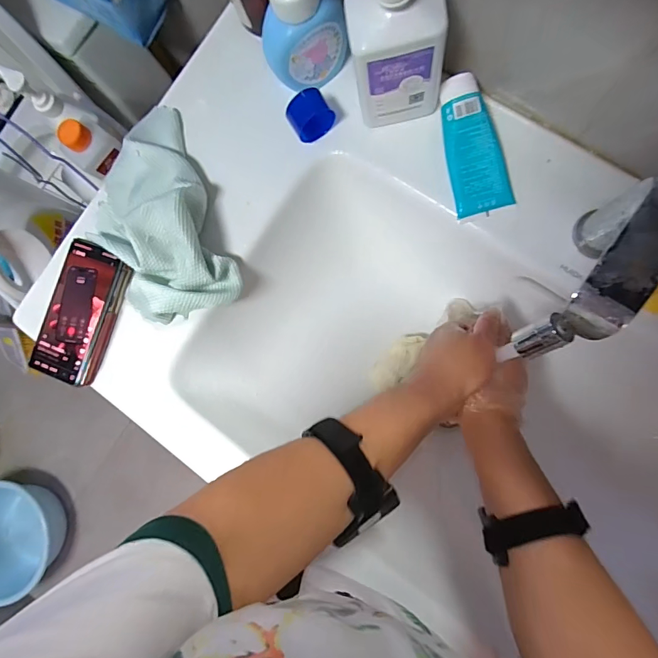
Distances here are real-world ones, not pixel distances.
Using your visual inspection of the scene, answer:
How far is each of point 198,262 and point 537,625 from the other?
16.43 inches

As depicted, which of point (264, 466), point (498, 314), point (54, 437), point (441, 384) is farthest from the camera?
point (54, 437)

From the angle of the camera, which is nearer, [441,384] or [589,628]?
[589,628]

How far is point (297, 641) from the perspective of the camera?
0.170 metres

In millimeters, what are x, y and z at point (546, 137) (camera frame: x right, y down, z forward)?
(226, -199, 421)

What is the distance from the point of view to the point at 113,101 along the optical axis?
31.97 inches

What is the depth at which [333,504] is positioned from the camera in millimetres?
295

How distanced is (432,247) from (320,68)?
242 mm

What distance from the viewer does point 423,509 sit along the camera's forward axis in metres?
0.508

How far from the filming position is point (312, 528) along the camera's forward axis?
28.6 cm

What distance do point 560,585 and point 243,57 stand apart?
59.9 centimetres

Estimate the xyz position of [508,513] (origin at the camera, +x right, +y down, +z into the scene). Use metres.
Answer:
(0.144, 0.148, 0.325)

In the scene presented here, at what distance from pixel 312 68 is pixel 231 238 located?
0.200m

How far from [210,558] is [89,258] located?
0.366 metres

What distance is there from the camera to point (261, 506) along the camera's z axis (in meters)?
0.272

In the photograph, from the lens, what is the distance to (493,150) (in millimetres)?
415

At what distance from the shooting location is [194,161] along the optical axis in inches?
18.86

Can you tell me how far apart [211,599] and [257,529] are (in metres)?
0.053

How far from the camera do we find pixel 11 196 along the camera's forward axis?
0.661m

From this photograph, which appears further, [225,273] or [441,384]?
[225,273]

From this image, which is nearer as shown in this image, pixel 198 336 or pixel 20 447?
pixel 198 336

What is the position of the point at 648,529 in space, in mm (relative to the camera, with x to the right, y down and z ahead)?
(353, 222, 447)

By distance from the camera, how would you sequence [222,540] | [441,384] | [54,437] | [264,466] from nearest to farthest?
[222,540], [264,466], [441,384], [54,437]
